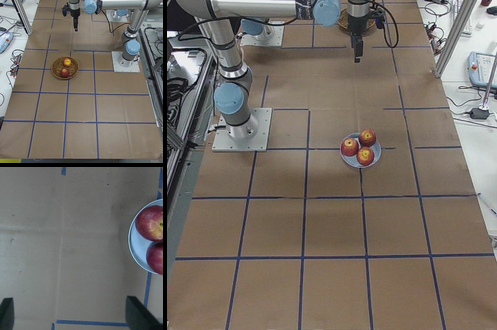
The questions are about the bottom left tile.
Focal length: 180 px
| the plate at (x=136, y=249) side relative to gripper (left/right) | right |
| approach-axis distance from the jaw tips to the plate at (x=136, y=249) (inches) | 12 |
